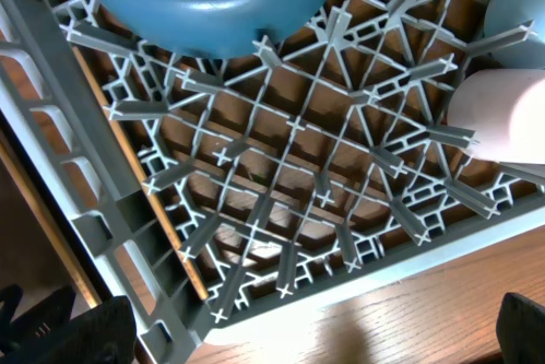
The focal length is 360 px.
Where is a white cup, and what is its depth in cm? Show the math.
Position in the image: (529, 109)
Edges: (522, 162), (525, 70)
Size in pixels = √((525 - 522)² + (162 - 70)²) = 92 px
Real size ≈ 6.0 cm
Depth = focal length × real size / size in pixels = 360 × 6.0 / 92 = 23.5 cm
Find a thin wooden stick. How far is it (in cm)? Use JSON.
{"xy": [118, 130], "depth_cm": 29.5}
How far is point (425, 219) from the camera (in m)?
0.336
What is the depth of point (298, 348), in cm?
37.6
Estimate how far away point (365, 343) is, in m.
0.377
